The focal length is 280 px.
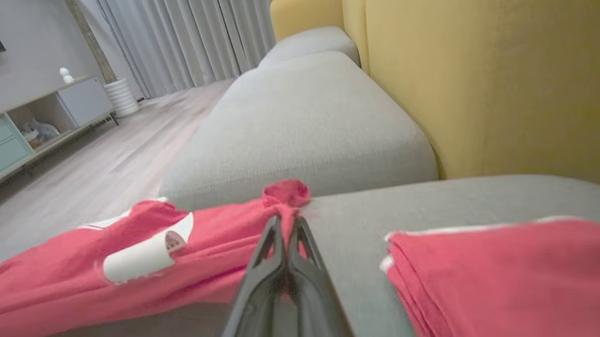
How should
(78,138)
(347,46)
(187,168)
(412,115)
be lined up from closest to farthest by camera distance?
(187,168), (412,115), (347,46), (78,138)

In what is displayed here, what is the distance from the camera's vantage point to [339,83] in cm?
80.0

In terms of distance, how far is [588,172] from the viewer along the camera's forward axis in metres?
0.398

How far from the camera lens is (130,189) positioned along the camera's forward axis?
138.3 cm

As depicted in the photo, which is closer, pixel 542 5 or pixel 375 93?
pixel 542 5

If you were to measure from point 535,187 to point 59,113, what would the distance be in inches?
118.50

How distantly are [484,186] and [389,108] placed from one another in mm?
327

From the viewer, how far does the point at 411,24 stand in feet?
2.059

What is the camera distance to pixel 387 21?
874mm

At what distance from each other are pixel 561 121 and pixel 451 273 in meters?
0.348

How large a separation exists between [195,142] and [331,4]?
216.2 centimetres

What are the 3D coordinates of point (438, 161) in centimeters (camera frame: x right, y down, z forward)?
(25.1, -1.2, 52.4)

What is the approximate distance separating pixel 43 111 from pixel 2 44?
571 millimetres

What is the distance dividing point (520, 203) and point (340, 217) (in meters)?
0.176

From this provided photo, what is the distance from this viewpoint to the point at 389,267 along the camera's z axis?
0.192 m

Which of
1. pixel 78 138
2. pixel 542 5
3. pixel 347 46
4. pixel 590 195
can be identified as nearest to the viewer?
pixel 590 195

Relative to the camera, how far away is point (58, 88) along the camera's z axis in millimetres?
2165

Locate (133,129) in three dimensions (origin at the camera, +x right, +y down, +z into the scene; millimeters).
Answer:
(-1479, -348, 2441)

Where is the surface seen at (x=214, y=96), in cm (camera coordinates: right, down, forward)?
(-86.6, -71.7, 285.7)

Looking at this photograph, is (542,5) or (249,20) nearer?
(542,5)

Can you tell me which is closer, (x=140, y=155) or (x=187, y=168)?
(x=187, y=168)

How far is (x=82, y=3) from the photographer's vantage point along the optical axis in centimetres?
301.4

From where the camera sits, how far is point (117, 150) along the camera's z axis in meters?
2.029
